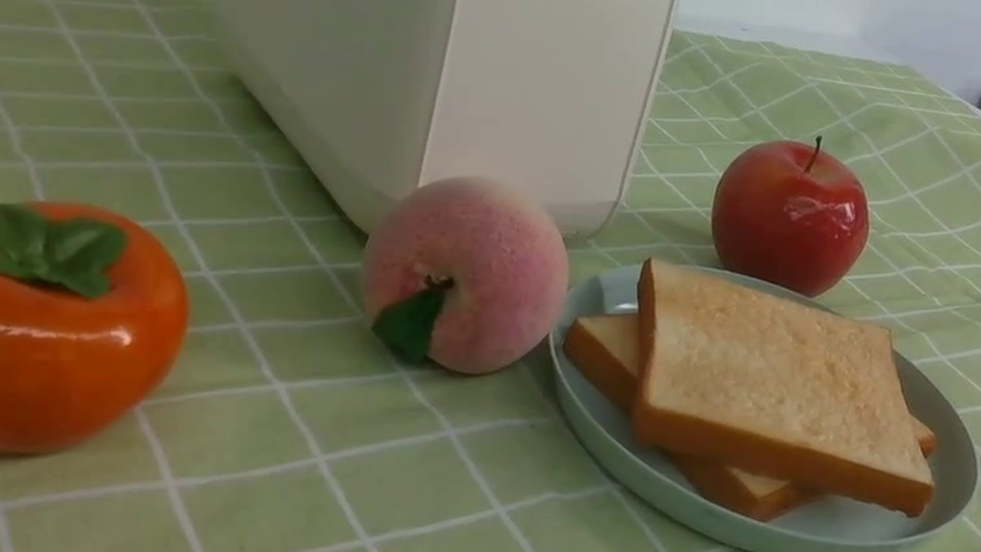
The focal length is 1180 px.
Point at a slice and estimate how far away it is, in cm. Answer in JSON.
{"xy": [772, 396], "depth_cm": 44.0}
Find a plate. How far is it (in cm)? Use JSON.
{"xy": [837, 531], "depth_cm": 43.3}
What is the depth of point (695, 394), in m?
0.421
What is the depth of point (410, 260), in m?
0.423
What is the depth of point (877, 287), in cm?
65.1
